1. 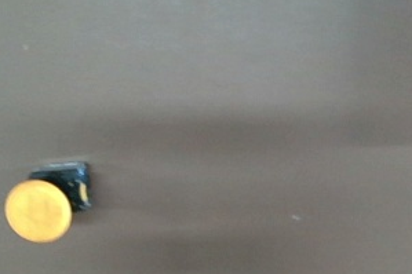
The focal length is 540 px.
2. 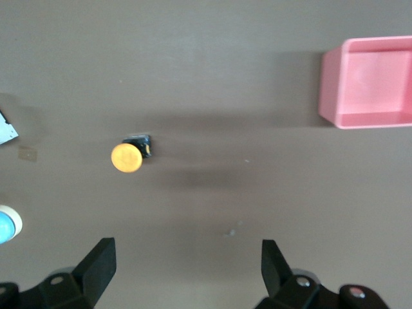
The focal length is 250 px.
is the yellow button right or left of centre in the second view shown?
Left.
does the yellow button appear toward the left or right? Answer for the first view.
Left.
